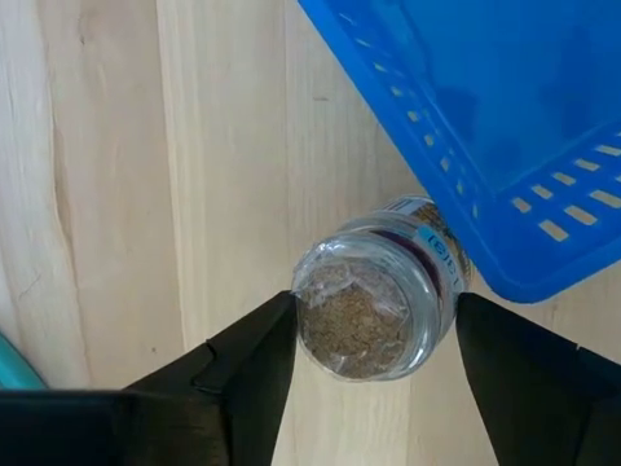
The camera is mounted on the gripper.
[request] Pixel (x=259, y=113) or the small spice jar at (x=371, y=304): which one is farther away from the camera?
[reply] Pixel (x=259, y=113), it's more distant.
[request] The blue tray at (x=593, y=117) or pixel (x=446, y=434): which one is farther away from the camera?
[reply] Pixel (x=446, y=434), it's more distant.
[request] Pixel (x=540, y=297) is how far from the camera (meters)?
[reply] 0.088m.
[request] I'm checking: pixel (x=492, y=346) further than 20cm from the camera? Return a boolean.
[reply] False
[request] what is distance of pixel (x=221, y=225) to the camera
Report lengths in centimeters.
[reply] I'd estimate 16.4cm.
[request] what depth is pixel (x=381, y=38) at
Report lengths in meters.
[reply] Maybe 0.135m.
